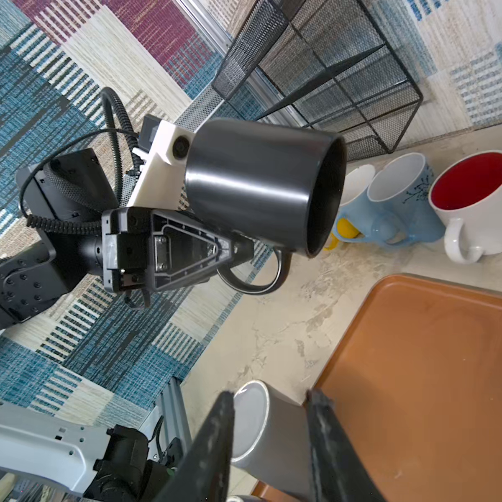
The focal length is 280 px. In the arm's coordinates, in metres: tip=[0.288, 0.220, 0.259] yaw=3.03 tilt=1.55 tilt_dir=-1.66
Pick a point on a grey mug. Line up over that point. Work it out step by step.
Grey mug: pixel (277, 430)
Where the gripper would land: below the picture
Offset right in the picture ≈ -0.122 m
Offset up in the picture ≈ 0.103 m
Picture right, in the arm's axes = (cos(yaw), sin(yaw)) = (cos(3.03), sin(3.03)) = (-0.994, 0.111)
Picture up, in the arm's axes = (-sin(yaw), cos(yaw)) = (-0.111, -0.994)
Move = offset right × picture right + offset up × picture up = -0.122 × (-0.994, 0.111) + 0.103 × (-0.111, -0.994) = (0.110, -0.116) m
Target = tip + move = (0.288, 0.220) + (0.110, -0.116) = (0.398, 0.104) m
Distance to move = √(0.110² + (-0.116)²) = 0.160 m
Lined up already (within 0.02 m)? 0.160 ≥ 0.02, so no
